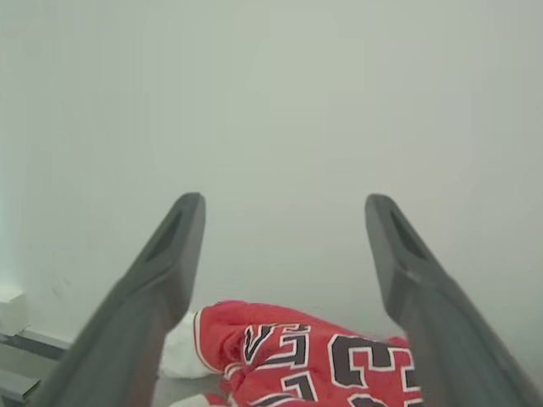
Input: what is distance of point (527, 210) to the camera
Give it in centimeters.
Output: Roughly 52.8 cm.
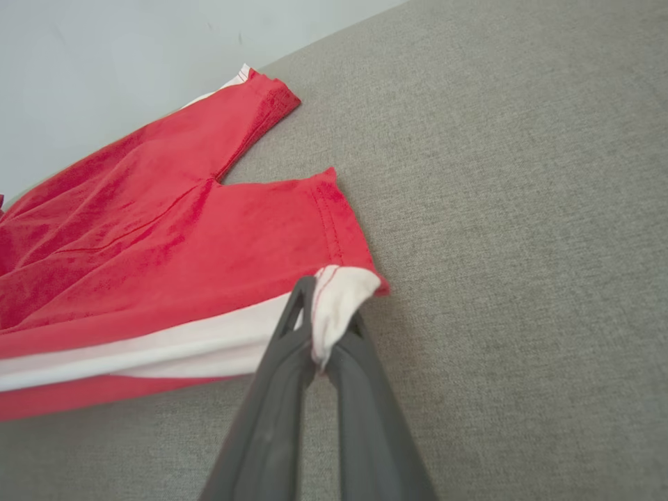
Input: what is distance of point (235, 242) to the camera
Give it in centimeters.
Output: Roughly 20.8 cm.
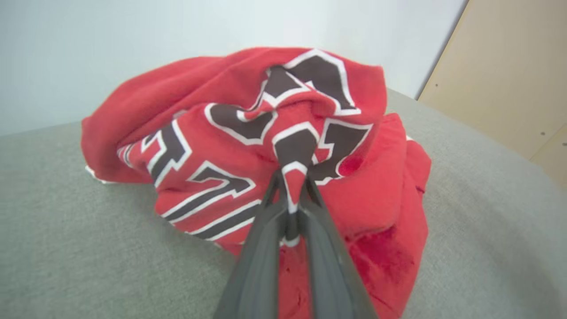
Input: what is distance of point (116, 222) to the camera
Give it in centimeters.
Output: Roughly 15.1 cm.
